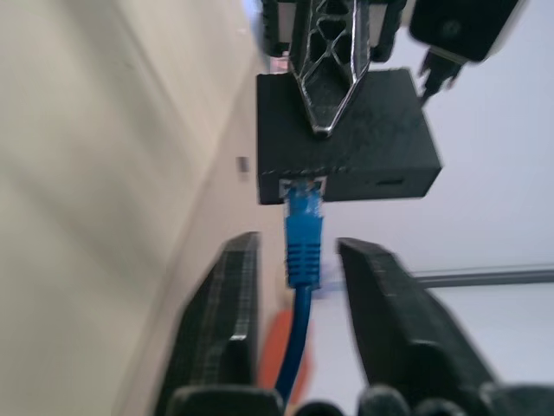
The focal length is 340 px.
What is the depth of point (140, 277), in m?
0.264
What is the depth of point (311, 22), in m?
0.118
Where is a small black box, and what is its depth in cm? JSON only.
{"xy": [379, 155], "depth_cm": 11.0}
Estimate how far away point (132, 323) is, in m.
0.248
